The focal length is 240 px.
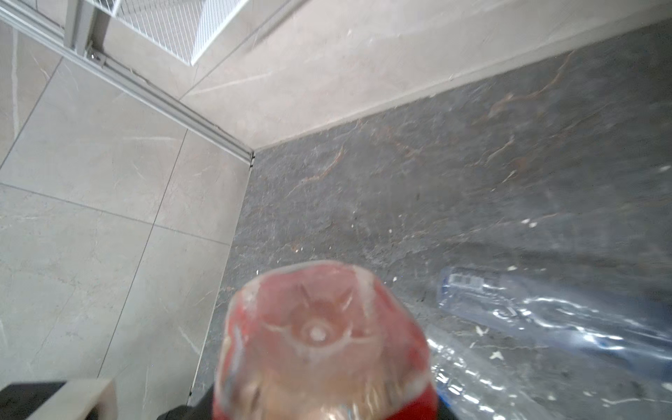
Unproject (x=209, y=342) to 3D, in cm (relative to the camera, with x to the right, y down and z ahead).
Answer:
(-27.8, 30.8, 58.8)

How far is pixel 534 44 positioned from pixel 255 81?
46.8 cm

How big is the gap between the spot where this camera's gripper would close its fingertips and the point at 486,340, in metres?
0.263

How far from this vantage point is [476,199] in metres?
0.309

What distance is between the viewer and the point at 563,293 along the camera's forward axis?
0.201 m

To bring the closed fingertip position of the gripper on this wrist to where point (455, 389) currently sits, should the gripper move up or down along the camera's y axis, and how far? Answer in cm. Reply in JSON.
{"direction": "down", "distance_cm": 13.9}

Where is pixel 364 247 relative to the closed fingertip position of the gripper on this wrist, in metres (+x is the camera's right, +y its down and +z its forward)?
(0.072, 0.008, 0.299)

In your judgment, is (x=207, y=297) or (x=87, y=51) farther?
(x=207, y=297)

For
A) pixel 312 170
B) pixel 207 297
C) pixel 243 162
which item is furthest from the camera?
pixel 243 162

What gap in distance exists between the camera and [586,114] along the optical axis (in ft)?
0.874

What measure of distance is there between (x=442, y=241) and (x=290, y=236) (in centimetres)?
30.6

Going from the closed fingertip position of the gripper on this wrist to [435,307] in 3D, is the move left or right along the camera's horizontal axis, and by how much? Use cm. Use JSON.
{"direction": "right", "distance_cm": 14.8}

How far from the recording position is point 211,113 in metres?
0.642

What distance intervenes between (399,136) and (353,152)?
9.6 centimetres

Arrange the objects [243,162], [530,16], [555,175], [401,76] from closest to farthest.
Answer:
[555,175]
[530,16]
[401,76]
[243,162]

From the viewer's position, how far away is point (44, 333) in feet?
1.489

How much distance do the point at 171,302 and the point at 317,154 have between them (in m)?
0.520

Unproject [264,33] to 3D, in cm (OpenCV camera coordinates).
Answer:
(-9.6, -27.8, 39.5)

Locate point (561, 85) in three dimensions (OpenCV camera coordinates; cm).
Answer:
(29.5, -14.3, 28.9)

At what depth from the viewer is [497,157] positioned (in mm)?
309

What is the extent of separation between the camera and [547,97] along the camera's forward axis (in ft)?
0.965

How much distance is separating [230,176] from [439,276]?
65.4cm

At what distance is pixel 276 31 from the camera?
38.8 cm

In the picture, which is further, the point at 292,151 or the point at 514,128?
the point at 292,151

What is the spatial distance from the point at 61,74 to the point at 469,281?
2.618 feet

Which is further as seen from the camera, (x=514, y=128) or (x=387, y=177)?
(x=387, y=177)

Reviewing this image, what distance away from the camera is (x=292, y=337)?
5.6 cm
